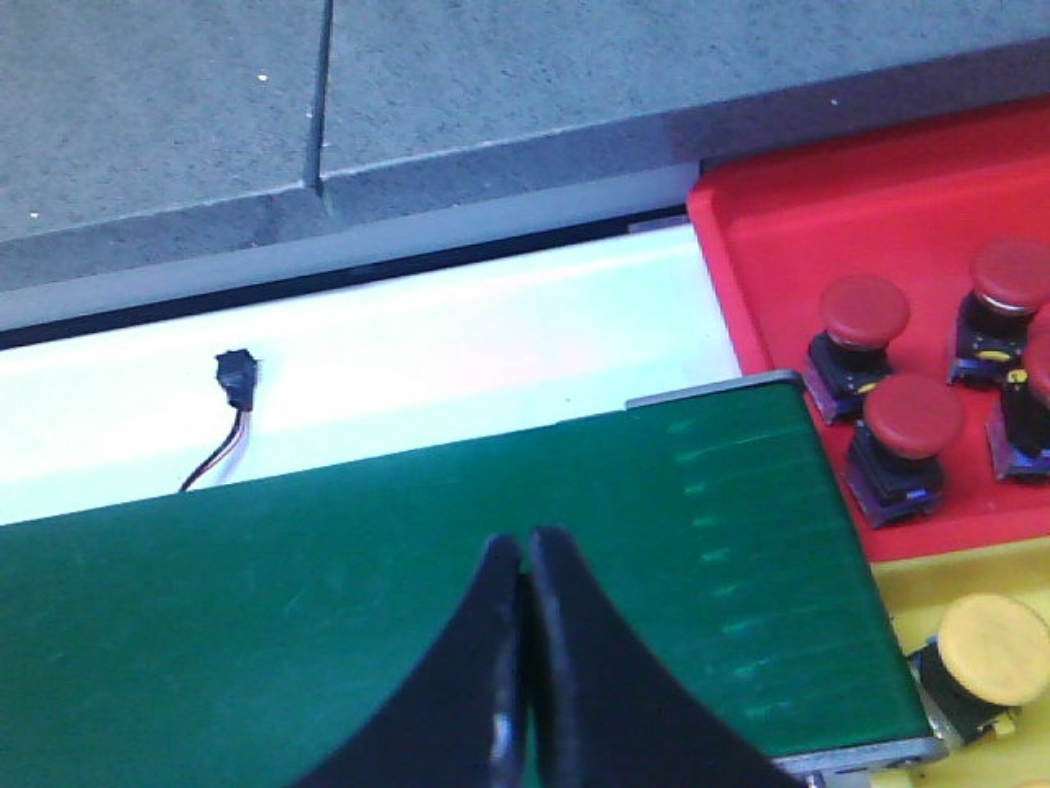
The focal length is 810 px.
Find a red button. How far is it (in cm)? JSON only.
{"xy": [913, 411], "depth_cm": 32.8}
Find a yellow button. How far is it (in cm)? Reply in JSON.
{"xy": [993, 641], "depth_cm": 27.7}
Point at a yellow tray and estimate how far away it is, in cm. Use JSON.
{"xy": [916, 586], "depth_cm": 35.0}
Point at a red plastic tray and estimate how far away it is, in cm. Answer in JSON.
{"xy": [898, 204], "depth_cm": 48.9}
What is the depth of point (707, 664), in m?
0.295
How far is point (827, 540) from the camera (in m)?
0.314
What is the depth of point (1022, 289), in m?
0.353
